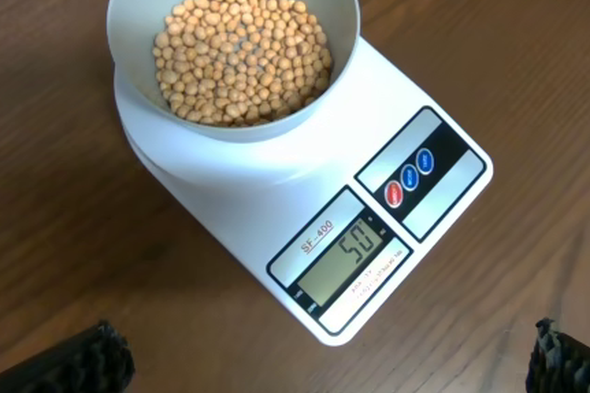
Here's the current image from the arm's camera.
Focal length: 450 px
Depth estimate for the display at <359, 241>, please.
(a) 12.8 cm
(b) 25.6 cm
(b) 25.6 cm
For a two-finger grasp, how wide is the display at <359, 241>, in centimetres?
1.9 cm.
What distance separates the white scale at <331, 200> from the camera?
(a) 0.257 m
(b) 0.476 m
(a) 0.257 m
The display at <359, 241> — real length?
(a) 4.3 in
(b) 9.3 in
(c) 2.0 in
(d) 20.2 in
(c) 2.0 in
